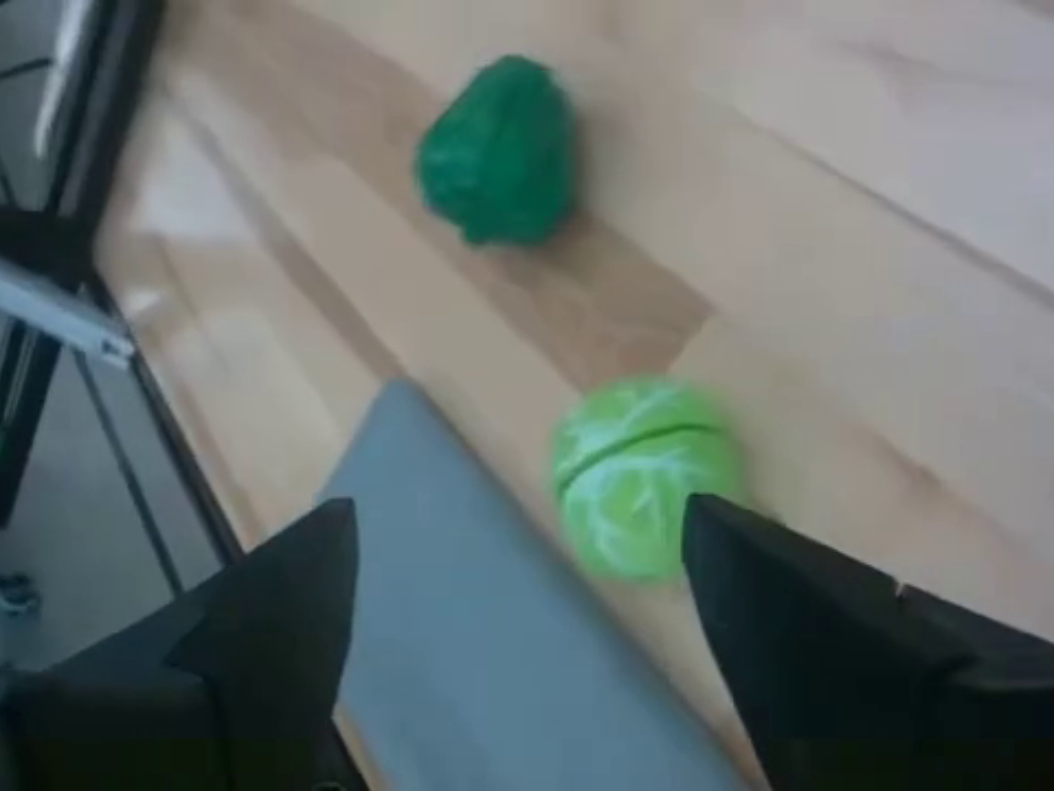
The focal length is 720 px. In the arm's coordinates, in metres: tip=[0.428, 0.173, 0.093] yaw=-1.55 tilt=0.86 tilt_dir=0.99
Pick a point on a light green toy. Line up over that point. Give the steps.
Light green toy: pixel (642, 475)
Going straight down, the gripper lands at: (774, 496)
Gap right in the picture: about -0.015 m
Gap up in the picture: about 0.006 m
Picture right, in the arm's axes = (cos(yaw), sin(yaw)) = (cos(-1.55), sin(-1.55)) = (0.021, -1.000)
Picture up, in the arm's axes = (-sin(yaw), cos(yaw)) = (1.000, 0.021)
Move = gap right * picture right + gap up * picture up = -0.015 * (0.021, -1.000) + 0.006 * (1.000, 0.021) = (0.006, 0.015) m
Target = tip + move = (0.428, 0.173) + (0.006, 0.015) = (0.434, 0.188) m
Distance to move = sqrt(0.006^2 + 0.015^2) = 0.016 m
Lined up already (within 0.02 m)? 0.016 < 0.02, so yes
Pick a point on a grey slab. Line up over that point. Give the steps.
Grey slab: pixel (497, 616)
Going straight down, the gripper lands at: (774, 496)
Gap right in the picture: about -0.084 m
Gap up in the picture: about -0.040 m
Picture right, in the arm's axes = (cos(yaw), sin(yaw)) = (cos(-1.55), sin(-1.55)) = (0.021, -1.000)
Picture up, in the arm's axes = (-sin(yaw), cos(yaw)) = (1.000, 0.021)
Move = gap right * picture right + gap up * picture up = -0.084 * (0.021, -1.000) + (-0.040) * (1.000, 0.021) = (-0.042, 0.083) m
Target = tip + move = (0.428, 0.173) + (-0.042, 0.083) = (0.386, 0.256) m
Distance to move = sqrt((-0.042)^2 + 0.083^2) = 0.093 m
Lined up already (within 0.02 m)? 0.093 >= 0.02, so no
